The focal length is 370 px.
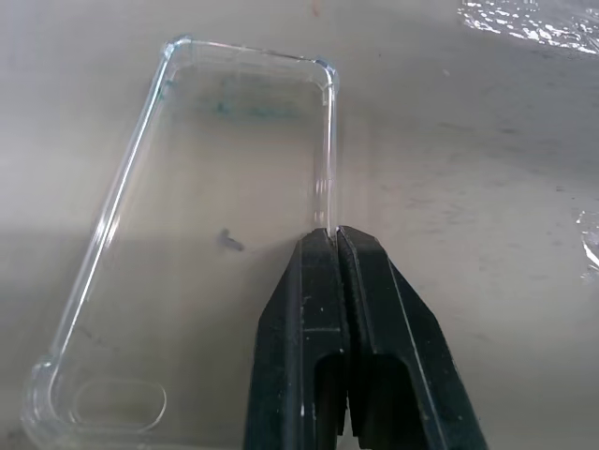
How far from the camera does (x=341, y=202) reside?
0.107 meters

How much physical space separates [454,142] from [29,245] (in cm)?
12.9

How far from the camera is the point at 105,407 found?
7.6 centimetres

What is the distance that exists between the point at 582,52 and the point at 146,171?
0.619 ft

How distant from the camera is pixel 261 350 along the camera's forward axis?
0.061 meters

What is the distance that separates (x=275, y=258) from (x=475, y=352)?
5.5 centimetres

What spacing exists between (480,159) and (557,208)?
0.092ft

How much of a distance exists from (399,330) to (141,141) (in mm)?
89

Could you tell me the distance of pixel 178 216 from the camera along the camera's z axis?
100 mm

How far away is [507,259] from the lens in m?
0.105

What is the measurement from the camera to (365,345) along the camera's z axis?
0.059 metres

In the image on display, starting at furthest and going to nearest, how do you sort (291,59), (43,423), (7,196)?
(291,59), (7,196), (43,423)

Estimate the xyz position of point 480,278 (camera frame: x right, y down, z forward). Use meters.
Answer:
(0.050, 0.015, 0.101)

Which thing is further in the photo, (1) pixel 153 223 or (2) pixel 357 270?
(1) pixel 153 223

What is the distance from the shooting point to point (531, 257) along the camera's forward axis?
4.20 inches

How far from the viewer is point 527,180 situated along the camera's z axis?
0.121m

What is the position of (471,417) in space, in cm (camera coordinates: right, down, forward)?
(2.4, 2.7, 5.2)

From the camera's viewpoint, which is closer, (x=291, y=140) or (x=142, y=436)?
(x=142, y=436)

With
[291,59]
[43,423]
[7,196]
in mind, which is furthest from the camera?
[291,59]

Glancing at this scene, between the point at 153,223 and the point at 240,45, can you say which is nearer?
the point at 153,223

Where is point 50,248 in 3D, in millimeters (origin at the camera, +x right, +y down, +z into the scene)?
(-62, 6, 91)

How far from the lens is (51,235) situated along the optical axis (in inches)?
3.65

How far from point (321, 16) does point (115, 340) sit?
0.440 feet
